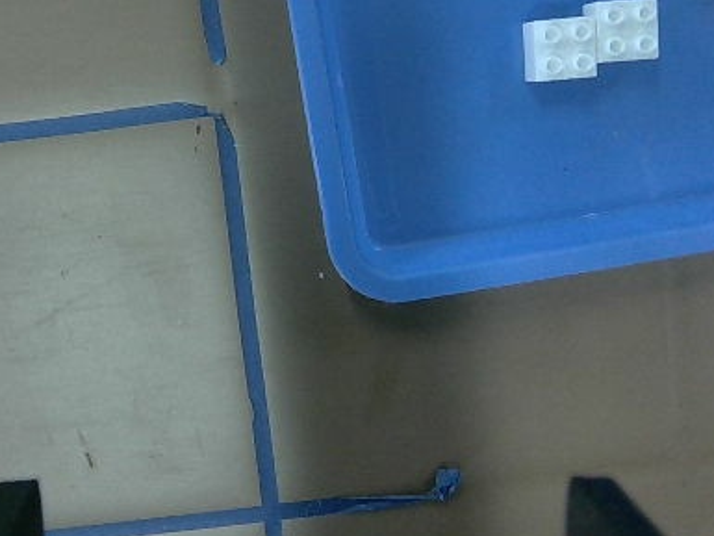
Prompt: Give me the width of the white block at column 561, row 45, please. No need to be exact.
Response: 4 centimetres.

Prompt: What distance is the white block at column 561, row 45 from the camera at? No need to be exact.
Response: 45 centimetres.

